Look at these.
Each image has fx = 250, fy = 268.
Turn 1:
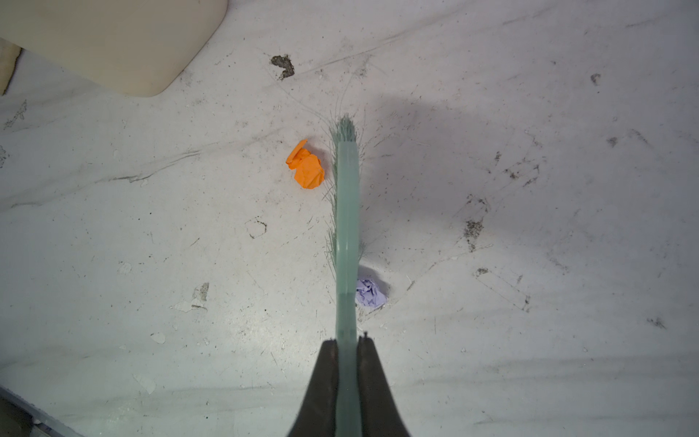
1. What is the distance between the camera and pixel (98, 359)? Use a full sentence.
Pixel (98, 359) has a depth from the camera of 275 mm.
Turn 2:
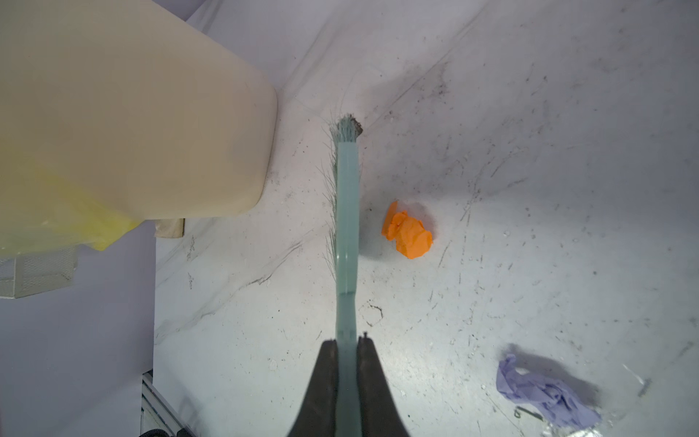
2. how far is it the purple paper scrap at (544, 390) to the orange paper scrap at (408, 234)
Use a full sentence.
The purple paper scrap at (544, 390) and the orange paper scrap at (408, 234) are 117 mm apart.
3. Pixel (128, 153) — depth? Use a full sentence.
From where the picture was taken, pixel (128, 153) is about 204 mm away.
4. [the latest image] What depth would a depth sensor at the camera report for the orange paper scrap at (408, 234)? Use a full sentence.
The picture puts the orange paper scrap at (408, 234) at a depth of 196 mm.
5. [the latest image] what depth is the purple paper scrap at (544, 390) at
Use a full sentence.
Seen from the camera, the purple paper scrap at (544, 390) lies at a depth of 144 mm.
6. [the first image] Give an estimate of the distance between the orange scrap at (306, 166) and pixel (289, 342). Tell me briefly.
Straight-line distance, the orange scrap at (306, 166) to pixel (289, 342): 165 mm.
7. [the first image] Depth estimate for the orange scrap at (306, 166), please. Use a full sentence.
From the lens, the orange scrap at (306, 166) is about 245 mm away.
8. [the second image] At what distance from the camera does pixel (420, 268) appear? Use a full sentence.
From the lens, pixel (420, 268) is about 203 mm away.
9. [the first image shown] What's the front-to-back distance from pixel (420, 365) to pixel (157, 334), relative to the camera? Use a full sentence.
Pixel (157, 334) sits deeper in the scene than pixel (420, 365), by 42 mm.
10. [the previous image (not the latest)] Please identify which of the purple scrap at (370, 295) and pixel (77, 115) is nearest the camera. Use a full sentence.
For the purple scrap at (370, 295) versus pixel (77, 115), closer to the camera is the purple scrap at (370, 295).
